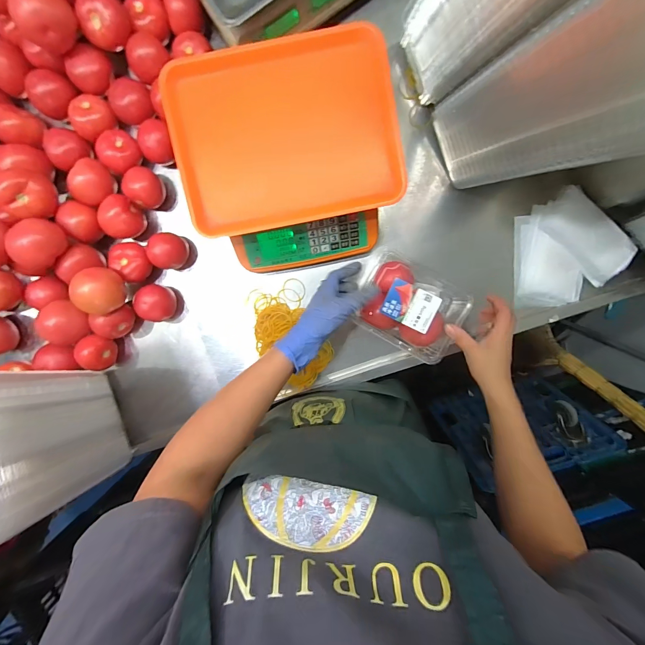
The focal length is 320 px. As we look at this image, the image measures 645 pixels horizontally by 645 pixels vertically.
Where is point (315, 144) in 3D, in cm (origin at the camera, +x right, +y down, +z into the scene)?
(-1.0, -26.2, 47.7)

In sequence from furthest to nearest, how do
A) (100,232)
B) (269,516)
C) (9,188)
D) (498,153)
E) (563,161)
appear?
(100,232), (9,188), (498,153), (563,161), (269,516)

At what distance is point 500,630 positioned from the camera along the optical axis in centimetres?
16.7

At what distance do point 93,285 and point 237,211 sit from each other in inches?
9.40

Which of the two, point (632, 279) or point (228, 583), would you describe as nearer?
point (228, 583)

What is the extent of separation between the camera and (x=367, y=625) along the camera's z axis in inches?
6.95

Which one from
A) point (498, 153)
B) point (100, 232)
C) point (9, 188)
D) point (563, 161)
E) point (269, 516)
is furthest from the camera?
point (100, 232)

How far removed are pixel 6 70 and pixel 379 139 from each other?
22.32 inches

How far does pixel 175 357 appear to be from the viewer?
58.4 cm

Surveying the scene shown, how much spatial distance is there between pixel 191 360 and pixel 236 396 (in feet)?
0.84

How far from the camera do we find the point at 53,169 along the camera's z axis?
20.76 inches

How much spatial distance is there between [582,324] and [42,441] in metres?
1.50

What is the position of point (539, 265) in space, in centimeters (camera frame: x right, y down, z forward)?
(37.5, -9.9, 56.0)

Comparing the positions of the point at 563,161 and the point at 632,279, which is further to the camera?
the point at 632,279

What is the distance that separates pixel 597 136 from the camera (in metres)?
0.28

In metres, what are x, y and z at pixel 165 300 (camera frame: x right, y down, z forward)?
(-0.262, -0.036, 0.539)

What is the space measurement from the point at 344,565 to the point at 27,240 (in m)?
0.57

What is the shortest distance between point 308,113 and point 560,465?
1.04 m

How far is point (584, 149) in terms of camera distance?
0.990 ft

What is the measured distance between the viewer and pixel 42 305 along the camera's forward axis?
0.53 metres

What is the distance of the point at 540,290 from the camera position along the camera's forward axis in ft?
1.83

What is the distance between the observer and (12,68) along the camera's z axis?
486 millimetres

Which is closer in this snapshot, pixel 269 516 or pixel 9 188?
pixel 269 516
